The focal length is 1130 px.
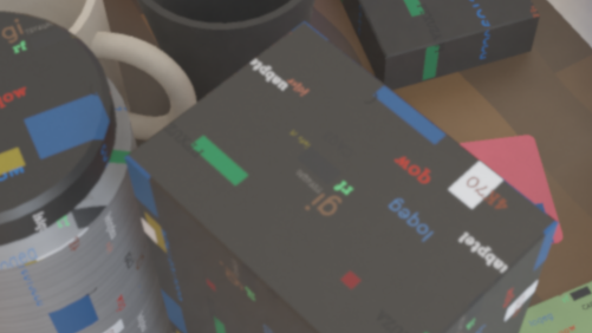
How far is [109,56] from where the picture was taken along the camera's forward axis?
42.4cm

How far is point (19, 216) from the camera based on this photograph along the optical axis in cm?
30.7

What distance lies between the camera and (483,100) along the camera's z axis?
501 millimetres

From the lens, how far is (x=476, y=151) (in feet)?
1.592

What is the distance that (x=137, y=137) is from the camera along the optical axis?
0.468 metres

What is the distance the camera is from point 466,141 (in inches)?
19.26

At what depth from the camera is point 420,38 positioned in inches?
19.15

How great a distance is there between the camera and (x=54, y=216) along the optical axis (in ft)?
1.039
